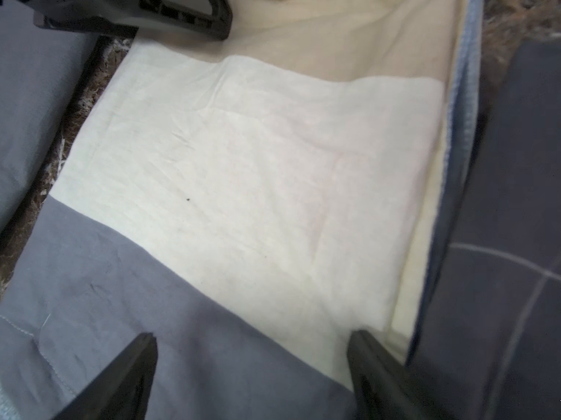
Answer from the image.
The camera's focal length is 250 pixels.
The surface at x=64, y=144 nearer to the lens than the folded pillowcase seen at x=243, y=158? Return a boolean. False
